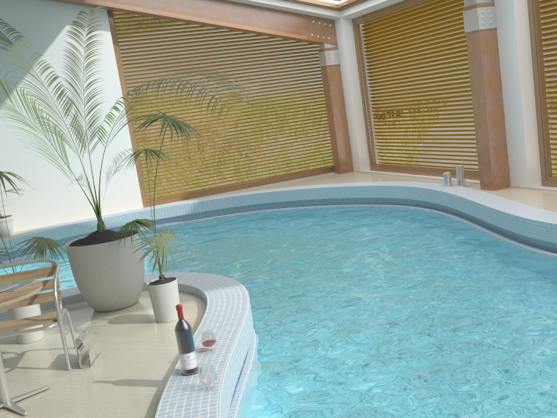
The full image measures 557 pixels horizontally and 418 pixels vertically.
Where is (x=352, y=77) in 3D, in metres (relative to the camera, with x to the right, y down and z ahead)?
(1.47, -2.61, 13.67)

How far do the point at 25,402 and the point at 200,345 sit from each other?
3.75 ft

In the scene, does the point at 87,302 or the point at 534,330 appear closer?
the point at 534,330

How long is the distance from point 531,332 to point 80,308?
4021mm

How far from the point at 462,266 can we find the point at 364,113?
734 centimetres

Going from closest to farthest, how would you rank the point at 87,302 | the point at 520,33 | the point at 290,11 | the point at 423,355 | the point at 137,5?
the point at 423,355 → the point at 87,302 → the point at 520,33 → the point at 137,5 → the point at 290,11

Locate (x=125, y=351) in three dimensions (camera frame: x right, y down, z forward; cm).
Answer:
(-112, 104, 509)

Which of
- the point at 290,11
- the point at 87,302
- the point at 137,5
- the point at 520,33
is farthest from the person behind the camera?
the point at 290,11

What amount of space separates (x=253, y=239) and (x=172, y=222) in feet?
10.1

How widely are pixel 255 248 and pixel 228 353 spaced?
4.88 meters

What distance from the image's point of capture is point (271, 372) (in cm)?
492

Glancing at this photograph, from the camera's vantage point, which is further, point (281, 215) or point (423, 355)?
point (281, 215)

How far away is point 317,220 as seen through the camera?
10731 millimetres

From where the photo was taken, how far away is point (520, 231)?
7271mm

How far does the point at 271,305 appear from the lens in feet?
21.5

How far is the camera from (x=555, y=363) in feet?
14.2

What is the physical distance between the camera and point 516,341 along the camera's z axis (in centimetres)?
477

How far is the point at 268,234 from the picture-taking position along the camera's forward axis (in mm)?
10187

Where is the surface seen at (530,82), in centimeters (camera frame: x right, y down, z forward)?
(336, -168, 907)

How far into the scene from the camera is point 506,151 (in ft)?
31.2

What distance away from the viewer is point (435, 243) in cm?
804

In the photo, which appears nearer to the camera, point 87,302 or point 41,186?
point 87,302

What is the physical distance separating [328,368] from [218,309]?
111cm
